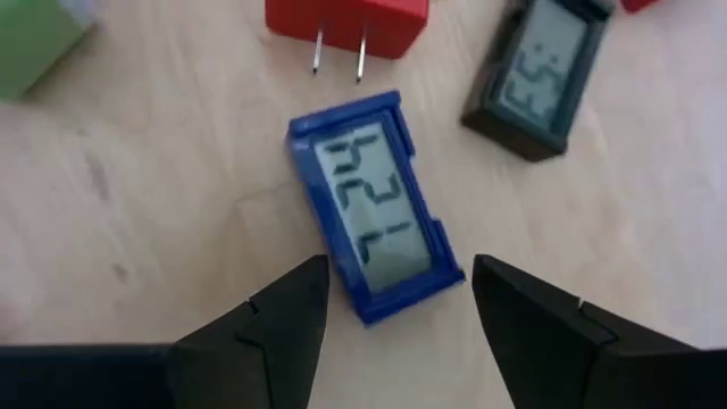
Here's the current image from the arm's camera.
Q: What's the biggest dimension of the blue clock at pixel 349,141 in cm?
A: 6 cm.
Q: Determine the physical width of the blue clock at pixel 349,141. Answer in cm.
A: Just about 3 cm.
